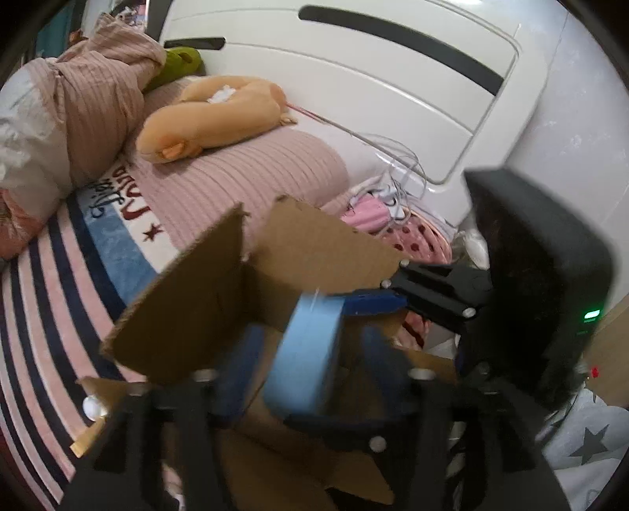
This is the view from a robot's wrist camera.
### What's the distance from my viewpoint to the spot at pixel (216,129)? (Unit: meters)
0.332 m

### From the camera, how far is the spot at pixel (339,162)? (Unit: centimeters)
38.5 cm

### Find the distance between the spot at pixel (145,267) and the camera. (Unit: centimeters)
29.3 cm

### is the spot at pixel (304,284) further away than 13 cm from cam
Yes

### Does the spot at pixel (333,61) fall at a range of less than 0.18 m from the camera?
No

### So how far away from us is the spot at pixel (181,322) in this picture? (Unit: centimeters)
15.8 cm

